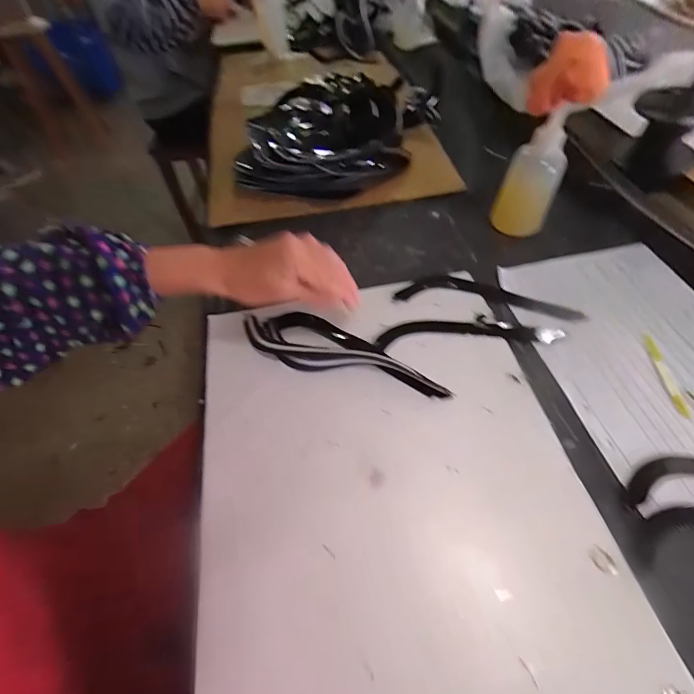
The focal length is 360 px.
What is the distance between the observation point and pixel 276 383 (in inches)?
14.51

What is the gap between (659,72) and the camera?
0.41 metres

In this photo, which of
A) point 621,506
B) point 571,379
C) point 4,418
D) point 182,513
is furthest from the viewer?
point 4,418

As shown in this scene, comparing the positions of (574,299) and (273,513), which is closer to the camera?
(273,513)

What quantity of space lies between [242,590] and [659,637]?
1.006ft

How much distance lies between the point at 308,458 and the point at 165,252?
230 mm

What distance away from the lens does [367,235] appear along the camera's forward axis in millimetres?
508

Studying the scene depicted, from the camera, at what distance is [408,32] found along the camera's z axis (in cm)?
94.0

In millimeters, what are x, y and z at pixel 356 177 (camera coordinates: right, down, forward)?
(15, -245, 527)

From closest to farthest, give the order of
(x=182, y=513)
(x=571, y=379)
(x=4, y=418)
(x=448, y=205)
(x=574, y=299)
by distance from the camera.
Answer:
1. (x=571, y=379)
2. (x=574, y=299)
3. (x=182, y=513)
4. (x=448, y=205)
5. (x=4, y=418)

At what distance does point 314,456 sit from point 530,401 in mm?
211

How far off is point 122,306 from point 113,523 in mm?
306

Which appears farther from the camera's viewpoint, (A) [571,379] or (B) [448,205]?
(B) [448,205]

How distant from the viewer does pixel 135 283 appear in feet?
1.01

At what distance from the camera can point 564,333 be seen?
1.272 ft

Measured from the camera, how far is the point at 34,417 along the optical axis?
128.7cm

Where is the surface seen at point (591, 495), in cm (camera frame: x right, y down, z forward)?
(20.2, 12.3, 29.4)

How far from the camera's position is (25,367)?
0.32m

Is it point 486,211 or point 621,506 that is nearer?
point 621,506

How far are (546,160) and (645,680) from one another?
0.47 metres

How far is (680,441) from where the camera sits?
31.7cm

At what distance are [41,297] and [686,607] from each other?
0.54m

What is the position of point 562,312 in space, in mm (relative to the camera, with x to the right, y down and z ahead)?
(240, -37, 404)
